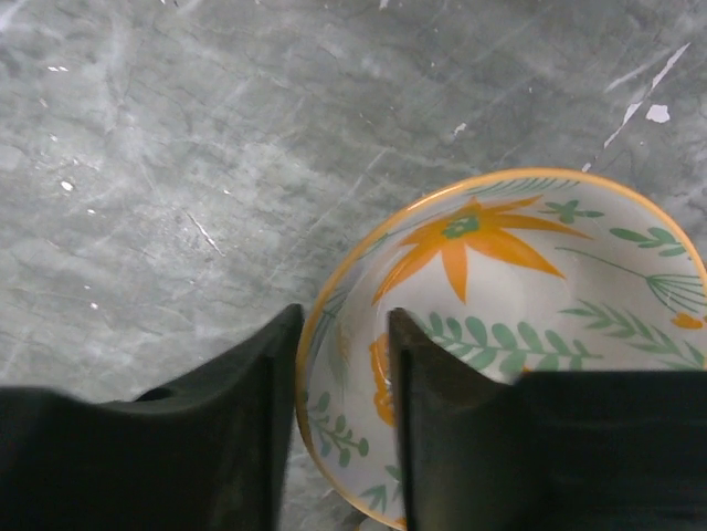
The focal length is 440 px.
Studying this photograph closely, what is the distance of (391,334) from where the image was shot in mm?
132

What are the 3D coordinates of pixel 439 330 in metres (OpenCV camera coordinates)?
(0.029, 0.026, 0.165)

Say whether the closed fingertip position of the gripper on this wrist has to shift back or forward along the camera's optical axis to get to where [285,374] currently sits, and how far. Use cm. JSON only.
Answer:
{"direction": "back", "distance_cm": 2.8}

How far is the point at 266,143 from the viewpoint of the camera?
14.7cm

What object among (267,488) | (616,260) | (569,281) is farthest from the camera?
(569,281)

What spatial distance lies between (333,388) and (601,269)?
0.310 feet

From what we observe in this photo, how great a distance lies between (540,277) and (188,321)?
133mm

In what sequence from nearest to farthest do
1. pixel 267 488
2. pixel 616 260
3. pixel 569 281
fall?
1. pixel 267 488
2. pixel 616 260
3. pixel 569 281

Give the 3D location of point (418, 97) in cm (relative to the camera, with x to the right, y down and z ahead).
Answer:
(1.9, -5.6, 14.7)

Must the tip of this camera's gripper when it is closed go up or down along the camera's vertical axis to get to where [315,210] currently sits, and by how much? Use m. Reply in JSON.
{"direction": "up", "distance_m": 0.035}

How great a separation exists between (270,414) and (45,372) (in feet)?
0.399

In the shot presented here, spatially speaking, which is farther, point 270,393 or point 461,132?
point 461,132

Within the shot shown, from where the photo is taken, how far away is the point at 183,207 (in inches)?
5.98

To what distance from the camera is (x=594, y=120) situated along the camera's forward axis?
155 mm

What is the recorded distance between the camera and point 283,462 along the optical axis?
0.387 ft

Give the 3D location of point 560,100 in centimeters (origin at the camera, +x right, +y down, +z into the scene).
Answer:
(7.0, -5.7, 15.1)

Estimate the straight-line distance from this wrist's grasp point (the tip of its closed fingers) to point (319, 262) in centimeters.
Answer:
2.5

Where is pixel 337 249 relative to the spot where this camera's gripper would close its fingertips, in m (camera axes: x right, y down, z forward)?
(-0.006, -0.022, 0.013)

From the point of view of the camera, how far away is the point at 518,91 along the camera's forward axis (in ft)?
0.489

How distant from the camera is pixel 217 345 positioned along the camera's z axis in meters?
0.171

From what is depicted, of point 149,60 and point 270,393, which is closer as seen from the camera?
point 270,393

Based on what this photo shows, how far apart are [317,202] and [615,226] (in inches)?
3.70

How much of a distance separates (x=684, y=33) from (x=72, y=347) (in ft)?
0.819

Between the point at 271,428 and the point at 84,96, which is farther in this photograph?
the point at 84,96

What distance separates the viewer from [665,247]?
4.53 inches

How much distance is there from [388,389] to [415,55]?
116mm

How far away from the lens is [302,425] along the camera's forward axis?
124mm
